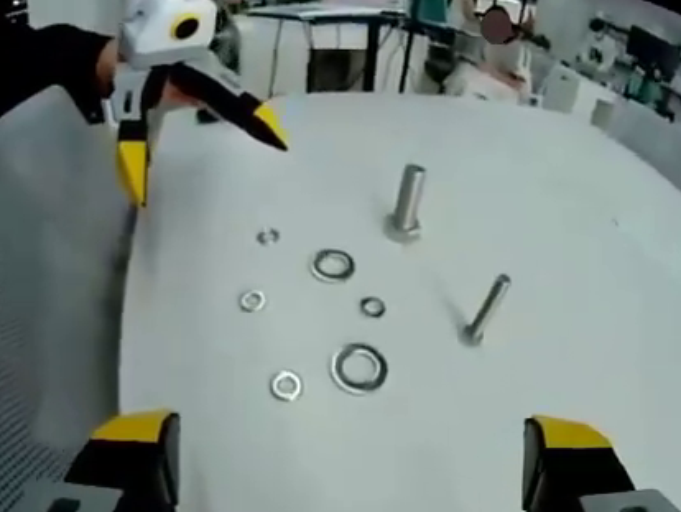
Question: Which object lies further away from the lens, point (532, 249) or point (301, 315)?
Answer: point (532, 249)

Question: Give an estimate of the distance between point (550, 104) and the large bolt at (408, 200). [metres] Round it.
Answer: 3.2

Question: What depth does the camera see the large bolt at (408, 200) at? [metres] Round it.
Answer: 0.3

